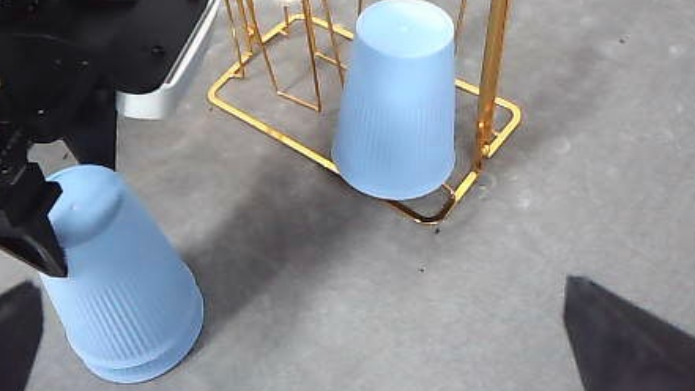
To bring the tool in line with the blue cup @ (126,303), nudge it left.
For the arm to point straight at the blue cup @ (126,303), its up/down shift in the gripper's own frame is 15.6cm down.
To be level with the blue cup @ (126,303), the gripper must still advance 22.5cm.
